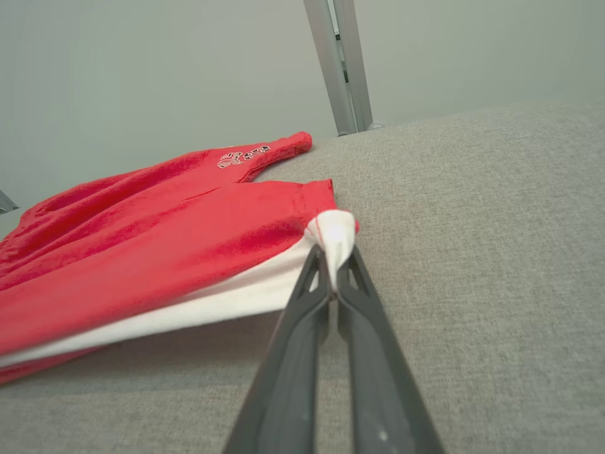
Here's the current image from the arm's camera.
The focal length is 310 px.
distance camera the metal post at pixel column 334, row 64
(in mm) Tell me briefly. 543 mm or so.
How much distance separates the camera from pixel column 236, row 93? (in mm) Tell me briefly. Estimated at 604 mm.
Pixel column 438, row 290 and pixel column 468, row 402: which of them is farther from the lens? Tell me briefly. Pixel column 438, row 290 is deeper.
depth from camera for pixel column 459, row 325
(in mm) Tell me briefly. 132 mm, roughly.
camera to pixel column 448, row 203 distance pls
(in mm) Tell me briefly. Its depth is about 190 mm.
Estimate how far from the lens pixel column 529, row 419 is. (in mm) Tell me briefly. It's roughly 102 mm from the lens.
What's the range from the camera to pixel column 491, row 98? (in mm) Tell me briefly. It's 529 mm away.
